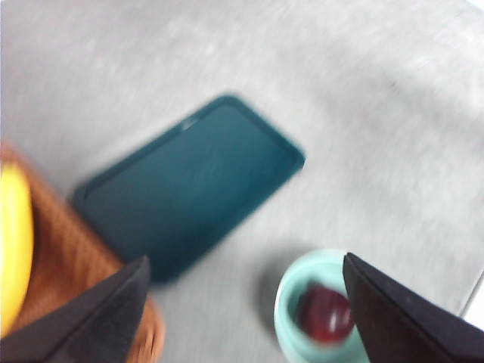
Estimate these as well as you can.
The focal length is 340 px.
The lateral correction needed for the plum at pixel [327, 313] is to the right.
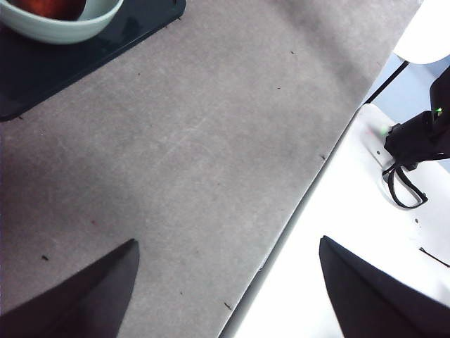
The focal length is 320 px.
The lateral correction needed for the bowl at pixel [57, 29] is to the left.
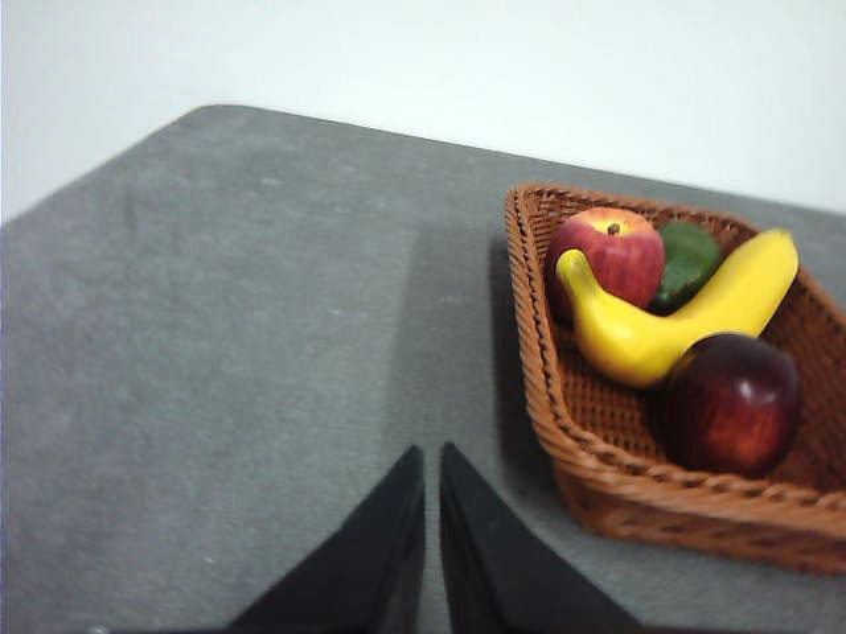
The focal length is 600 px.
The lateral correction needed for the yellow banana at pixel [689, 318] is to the right.
